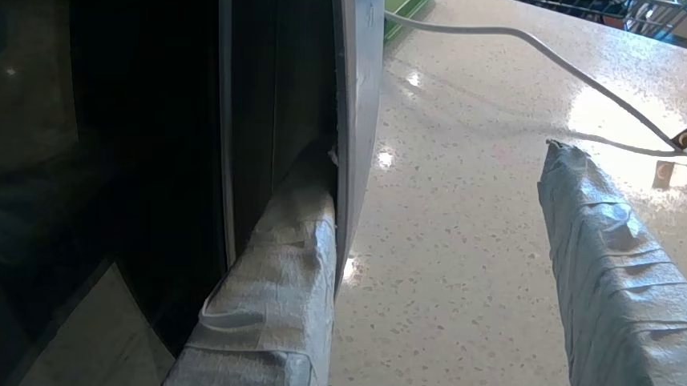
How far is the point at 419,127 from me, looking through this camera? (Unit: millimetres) approx. 439 mm
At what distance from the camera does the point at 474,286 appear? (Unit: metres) approx. 0.323 m
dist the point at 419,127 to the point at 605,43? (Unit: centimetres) approx. 36.8 cm
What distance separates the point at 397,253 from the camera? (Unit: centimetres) approx. 33.5 cm
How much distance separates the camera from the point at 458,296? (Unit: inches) approx. 12.4 in
